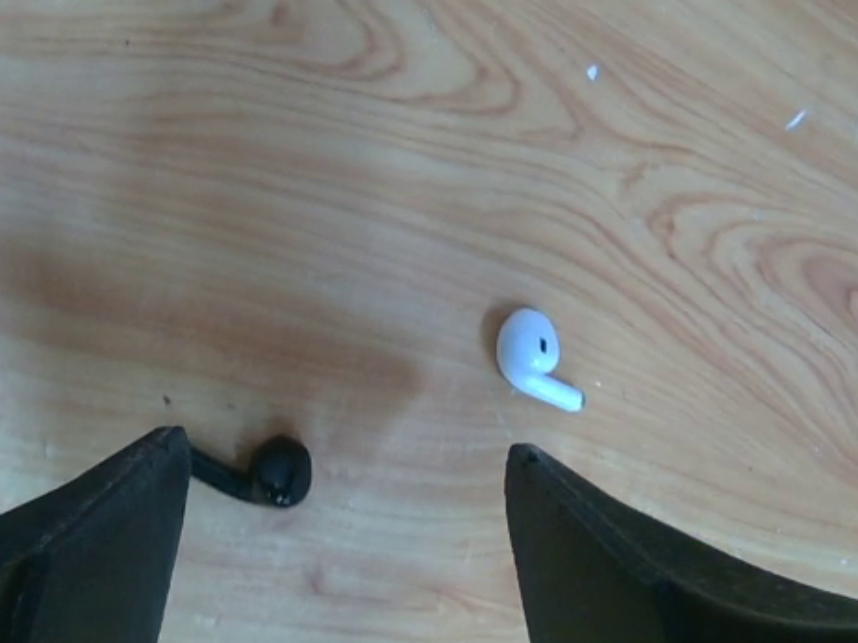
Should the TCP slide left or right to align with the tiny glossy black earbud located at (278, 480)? left
